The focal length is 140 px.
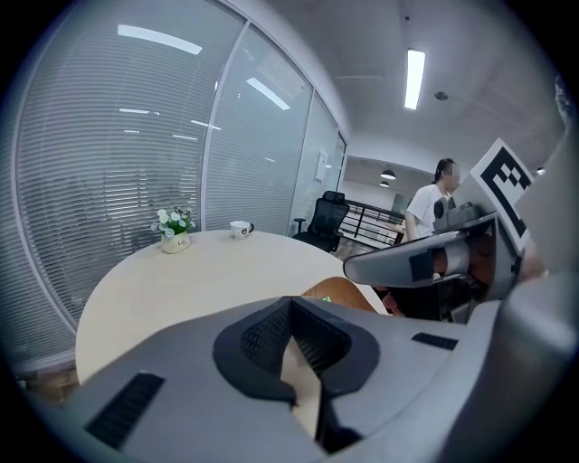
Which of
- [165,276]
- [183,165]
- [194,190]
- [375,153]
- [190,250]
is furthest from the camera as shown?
[375,153]

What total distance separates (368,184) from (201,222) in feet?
13.022

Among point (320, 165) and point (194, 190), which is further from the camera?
point (320, 165)

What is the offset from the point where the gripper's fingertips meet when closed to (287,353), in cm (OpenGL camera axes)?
(-1.2, -19.7, -11.7)

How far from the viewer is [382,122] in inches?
88.18

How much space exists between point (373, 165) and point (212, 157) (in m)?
3.859

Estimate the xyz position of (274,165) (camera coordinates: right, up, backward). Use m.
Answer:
(-0.135, 0.623, -1.183)

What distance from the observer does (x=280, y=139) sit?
1123 mm

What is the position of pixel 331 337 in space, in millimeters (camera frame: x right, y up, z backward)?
(23, -56, -60)

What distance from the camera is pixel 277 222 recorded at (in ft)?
4.969

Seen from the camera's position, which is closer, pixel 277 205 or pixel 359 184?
pixel 277 205

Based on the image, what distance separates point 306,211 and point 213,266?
171.0 centimetres

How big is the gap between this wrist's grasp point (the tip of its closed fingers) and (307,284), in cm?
37.5

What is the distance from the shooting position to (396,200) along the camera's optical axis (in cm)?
307.2

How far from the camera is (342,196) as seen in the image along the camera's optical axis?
1.828 m

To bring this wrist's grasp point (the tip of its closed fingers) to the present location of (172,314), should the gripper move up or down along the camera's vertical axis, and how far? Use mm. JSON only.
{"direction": "down", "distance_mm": 145}

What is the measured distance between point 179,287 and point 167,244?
23.0cm

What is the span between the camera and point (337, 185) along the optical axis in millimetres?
3055

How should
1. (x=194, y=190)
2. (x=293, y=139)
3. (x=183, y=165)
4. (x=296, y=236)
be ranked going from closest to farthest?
1. (x=183, y=165)
2. (x=194, y=190)
3. (x=293, y=139)
4. (x=296, y=236)

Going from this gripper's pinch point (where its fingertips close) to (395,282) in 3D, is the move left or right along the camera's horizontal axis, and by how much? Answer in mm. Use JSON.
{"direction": "right", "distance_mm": 78}

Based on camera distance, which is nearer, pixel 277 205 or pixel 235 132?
pixel 235 132

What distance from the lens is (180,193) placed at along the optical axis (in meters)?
0.651

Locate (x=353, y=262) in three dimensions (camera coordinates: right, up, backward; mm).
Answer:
(58, -28, -116)

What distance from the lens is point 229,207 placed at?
0.952 m

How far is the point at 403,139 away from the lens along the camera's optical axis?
6.925ft

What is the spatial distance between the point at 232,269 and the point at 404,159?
3670 millimetres

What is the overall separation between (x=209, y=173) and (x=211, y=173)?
1.2 cm
